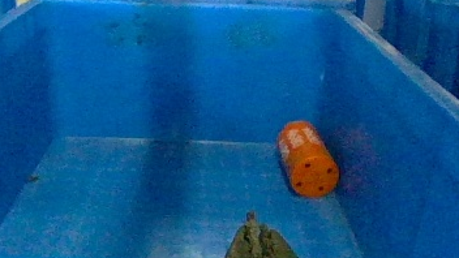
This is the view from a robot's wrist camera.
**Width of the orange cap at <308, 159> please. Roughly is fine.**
2 inches

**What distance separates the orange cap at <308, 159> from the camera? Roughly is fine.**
19 inches

